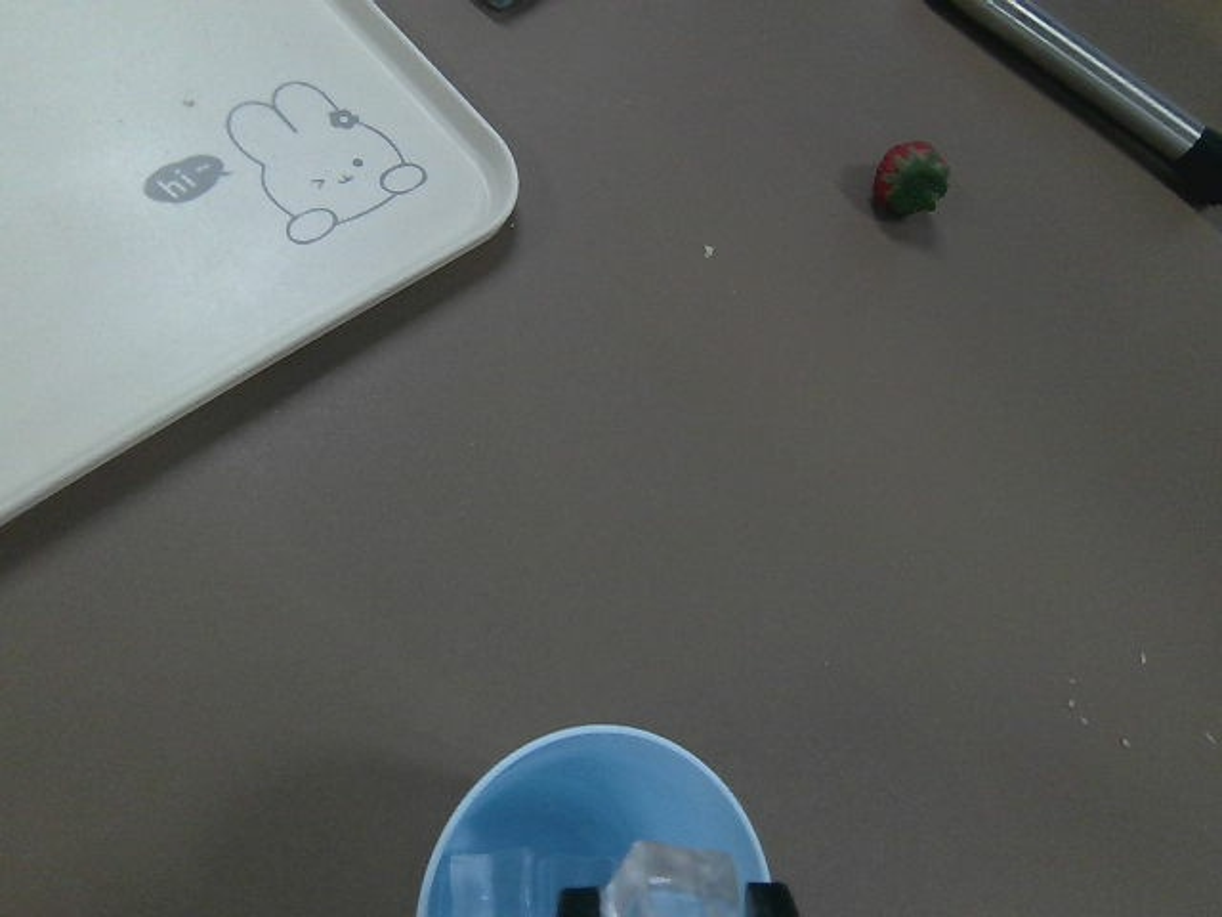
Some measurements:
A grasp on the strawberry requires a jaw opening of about 1.2 inches.
